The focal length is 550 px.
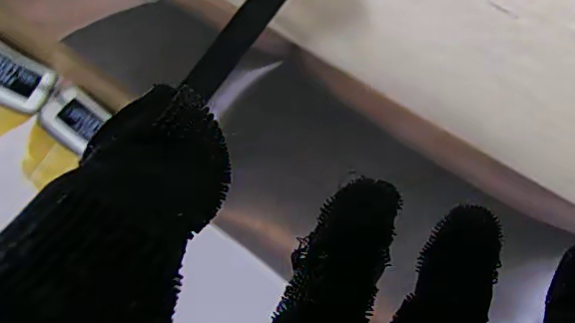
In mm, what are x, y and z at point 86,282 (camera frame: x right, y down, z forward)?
(-23, 14, 69)

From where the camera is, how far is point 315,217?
554 mm

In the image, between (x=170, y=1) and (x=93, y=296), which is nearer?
(x=93, y=296)

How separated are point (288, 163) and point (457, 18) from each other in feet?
1.01

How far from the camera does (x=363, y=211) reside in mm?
110

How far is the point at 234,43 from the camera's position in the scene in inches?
16.42

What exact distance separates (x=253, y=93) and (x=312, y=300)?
531 mm

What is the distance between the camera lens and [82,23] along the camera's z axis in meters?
0.76

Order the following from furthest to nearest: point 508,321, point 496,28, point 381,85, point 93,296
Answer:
point 381,85 → point 508,321 → point 496,28 → point 93,296

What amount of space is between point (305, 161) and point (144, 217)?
0.50 meters

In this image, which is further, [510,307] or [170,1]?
[170,1]

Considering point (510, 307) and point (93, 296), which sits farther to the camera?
point (510, 307)

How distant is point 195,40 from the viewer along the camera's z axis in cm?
68.9

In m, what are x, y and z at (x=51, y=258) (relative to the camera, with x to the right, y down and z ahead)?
(-0.027, 0.011, 0.069)

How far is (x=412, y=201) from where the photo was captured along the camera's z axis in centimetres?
52.3

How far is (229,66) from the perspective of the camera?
421 millimetres

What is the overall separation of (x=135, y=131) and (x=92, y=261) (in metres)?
0.02

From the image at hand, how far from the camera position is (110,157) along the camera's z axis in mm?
82

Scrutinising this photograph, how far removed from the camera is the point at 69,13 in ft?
2.53

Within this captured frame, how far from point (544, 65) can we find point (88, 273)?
275 millimetres

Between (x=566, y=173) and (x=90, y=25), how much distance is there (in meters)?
0.62

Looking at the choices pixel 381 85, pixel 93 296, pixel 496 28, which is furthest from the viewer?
pixel 381 85

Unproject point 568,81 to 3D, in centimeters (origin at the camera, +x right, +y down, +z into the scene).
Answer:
(15.1, -4.3, 27.3)
